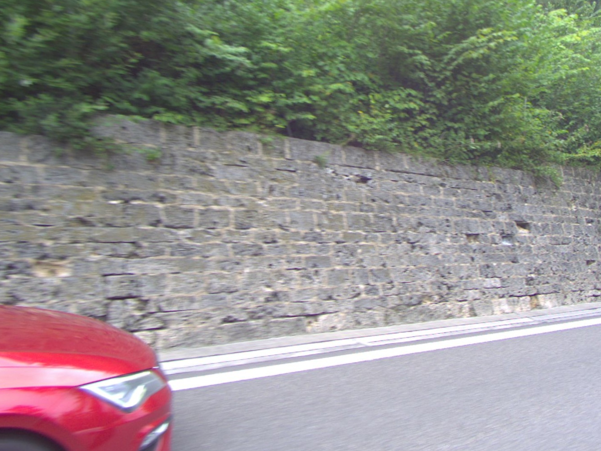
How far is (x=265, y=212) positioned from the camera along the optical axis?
6436 millimetres

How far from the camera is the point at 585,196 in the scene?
10825mm

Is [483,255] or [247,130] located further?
[483,255]

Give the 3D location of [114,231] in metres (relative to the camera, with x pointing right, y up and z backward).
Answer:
(-2.21, -0.07, -5.42)

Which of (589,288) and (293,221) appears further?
(589,288)

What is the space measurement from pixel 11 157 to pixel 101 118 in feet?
3.49

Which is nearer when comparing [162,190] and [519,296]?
[162,190]

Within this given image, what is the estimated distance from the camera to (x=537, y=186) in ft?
32.2

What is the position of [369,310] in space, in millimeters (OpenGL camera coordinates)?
(1061, -1257, -6776)

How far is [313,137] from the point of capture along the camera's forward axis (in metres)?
7.58

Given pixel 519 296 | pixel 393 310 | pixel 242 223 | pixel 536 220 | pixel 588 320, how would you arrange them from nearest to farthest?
1. pixel 242 223
2. pixel 393 310
3. pixel 588 320
4. pixel 519 296
5. pixel 536 220

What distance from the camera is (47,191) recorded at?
17.1 feet

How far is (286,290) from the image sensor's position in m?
6.29

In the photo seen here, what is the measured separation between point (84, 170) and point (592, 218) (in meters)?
11.1

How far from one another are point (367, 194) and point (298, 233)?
1.56 meters

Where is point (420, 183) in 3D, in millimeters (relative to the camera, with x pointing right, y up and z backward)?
(2224, 747, -8110)

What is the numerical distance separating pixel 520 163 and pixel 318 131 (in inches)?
203

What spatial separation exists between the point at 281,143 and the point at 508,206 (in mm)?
5321

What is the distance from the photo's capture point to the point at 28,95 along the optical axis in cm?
540

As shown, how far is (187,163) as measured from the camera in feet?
19.9

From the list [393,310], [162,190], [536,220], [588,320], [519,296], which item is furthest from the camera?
[536,220]

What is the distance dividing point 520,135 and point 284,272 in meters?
6.67

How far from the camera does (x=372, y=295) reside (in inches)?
274
